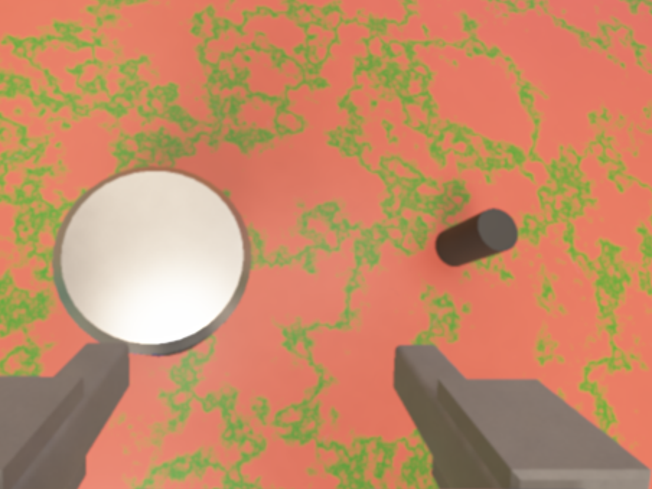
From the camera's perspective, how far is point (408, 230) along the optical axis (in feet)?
1.07

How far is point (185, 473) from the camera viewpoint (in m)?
0.24

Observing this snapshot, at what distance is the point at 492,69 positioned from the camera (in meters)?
0.39

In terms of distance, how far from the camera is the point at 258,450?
260mm

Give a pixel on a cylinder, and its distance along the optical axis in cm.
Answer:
(476, 238), 28.7 cm

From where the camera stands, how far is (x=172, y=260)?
6.43 inches

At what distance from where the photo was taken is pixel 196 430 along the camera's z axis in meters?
0.25

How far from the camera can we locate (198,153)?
0.29 m

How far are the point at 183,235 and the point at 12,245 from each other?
14.9cm

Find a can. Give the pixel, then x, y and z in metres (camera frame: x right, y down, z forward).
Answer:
(152, 260), at (-0.065, 0.006, 0.161)

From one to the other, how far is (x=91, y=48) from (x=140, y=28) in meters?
0.04

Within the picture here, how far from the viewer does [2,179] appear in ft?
0.81

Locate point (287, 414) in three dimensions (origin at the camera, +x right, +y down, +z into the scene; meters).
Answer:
(-0.024, 0.101, 0.270)

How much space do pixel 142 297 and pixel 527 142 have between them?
0.34 m

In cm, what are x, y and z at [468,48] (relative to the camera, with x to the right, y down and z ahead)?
(11.9, -16.8, 38.9)
